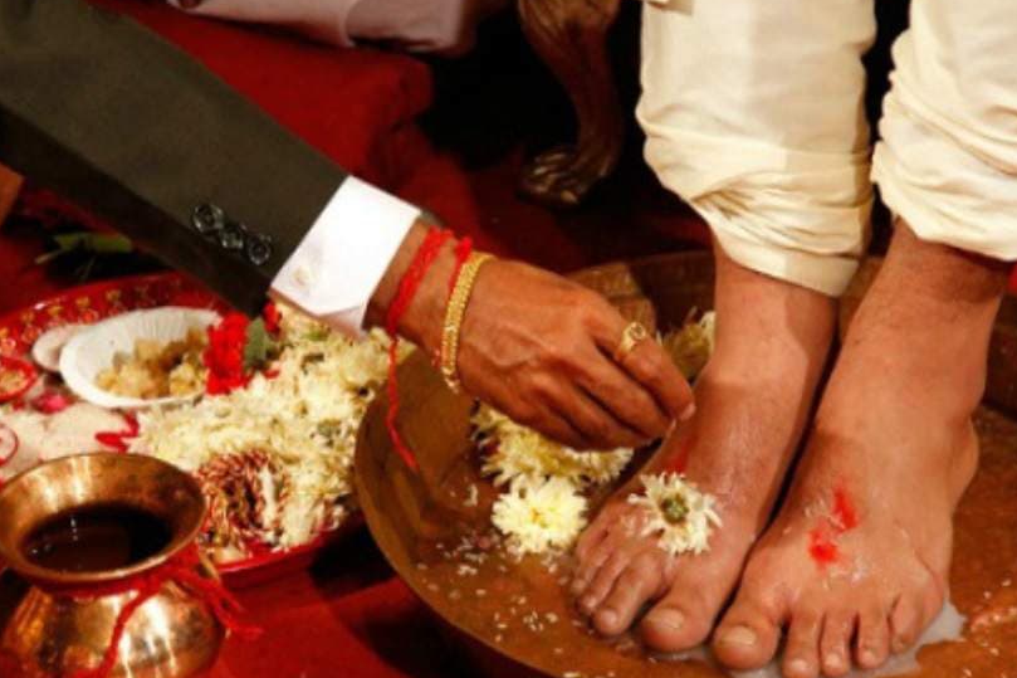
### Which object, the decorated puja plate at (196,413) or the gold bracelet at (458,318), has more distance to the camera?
the decorated puja plate

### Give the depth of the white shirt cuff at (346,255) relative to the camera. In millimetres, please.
1395 millimetres

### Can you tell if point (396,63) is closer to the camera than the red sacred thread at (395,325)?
nope

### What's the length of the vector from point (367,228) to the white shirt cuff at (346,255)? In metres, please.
0.018 metres

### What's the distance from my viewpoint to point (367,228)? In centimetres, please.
139.1 centimetres

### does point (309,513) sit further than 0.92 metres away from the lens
yep

